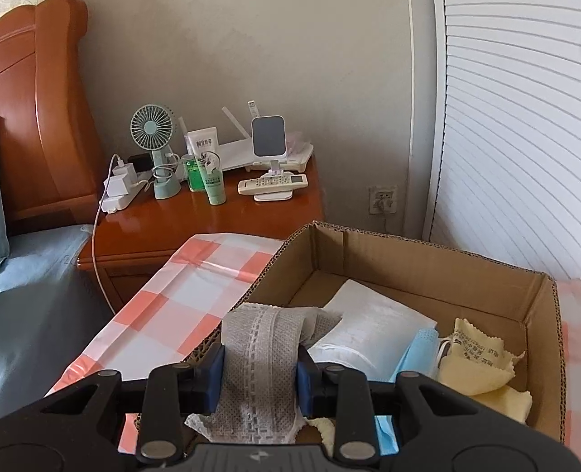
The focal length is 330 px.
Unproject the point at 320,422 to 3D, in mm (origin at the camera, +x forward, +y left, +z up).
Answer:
(209, -23, -128)

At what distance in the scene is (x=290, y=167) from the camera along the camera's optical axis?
721mm

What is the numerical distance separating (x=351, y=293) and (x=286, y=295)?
0.205 feet

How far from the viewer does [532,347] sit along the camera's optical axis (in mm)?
239

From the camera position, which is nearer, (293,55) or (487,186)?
(487,186)

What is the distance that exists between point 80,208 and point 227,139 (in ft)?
1.36

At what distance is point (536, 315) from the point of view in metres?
0.25

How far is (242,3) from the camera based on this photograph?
66.9cm

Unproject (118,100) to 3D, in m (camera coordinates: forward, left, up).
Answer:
(0.779, 0.449, 0.381)

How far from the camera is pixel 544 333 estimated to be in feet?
0.72

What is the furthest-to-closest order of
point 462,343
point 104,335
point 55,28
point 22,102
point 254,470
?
point 22,102
point 55,28
point 104,335
point 462,343
point 254,470

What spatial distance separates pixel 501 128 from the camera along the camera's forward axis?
1.659 feet

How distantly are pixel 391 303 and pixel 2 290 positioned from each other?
2.494 ft

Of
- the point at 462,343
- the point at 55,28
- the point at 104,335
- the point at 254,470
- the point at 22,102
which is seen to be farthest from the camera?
the point at 22,102

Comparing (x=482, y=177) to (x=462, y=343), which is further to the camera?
(x=482, y=177)

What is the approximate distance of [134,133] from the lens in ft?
2.17

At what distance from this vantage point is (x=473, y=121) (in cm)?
60.6

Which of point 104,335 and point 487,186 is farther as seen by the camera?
point 487,186

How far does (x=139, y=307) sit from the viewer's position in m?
0.36

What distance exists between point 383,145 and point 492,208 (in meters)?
0.38

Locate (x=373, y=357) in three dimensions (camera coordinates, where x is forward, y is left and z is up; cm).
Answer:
(23.2, -6.2, -8.7)

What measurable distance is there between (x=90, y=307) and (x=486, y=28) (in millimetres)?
958

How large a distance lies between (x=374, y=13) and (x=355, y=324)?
2.486 ft
